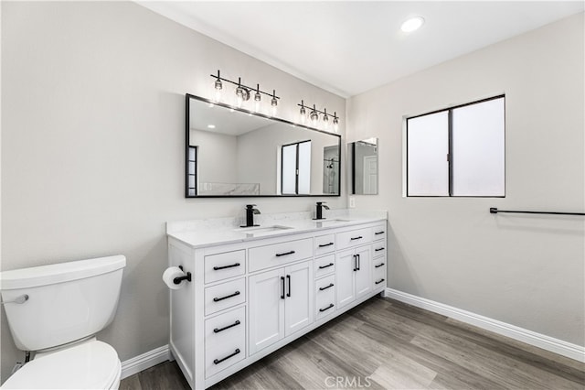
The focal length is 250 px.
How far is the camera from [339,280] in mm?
2189

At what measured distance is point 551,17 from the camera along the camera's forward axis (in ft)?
5.84

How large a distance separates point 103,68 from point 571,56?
3.16 metres

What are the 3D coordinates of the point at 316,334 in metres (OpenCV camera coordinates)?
(0.20, 1.15, 2.04)

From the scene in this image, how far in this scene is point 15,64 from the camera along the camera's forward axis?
1273 mm

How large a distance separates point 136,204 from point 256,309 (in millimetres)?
1046

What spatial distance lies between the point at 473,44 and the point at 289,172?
76.1 inches

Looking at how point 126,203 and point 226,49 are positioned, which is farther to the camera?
point 226,49

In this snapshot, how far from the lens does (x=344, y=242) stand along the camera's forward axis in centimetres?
223

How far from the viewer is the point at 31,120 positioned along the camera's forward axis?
131 centimetres

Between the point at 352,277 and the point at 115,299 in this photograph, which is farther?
the point at 352,277

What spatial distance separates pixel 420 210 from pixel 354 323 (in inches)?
51.2

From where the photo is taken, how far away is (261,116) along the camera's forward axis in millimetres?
2240

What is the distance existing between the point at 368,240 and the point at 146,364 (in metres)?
2.08

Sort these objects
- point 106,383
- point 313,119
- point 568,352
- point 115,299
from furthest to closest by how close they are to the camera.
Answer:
point 313,119 → point 568,352 → point 115,299 → point 106,383

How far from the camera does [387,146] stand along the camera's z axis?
2.81 meters

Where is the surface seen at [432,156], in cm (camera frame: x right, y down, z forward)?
(147, -41, 258)

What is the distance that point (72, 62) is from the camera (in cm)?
142

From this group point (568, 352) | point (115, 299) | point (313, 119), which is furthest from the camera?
point (313, 119)

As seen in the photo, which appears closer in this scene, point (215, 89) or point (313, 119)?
point (215, 89)

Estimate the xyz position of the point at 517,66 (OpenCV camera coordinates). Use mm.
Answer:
(1803, -1028, 1970)

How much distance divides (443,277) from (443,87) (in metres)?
1.84

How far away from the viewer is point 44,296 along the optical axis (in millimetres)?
1170
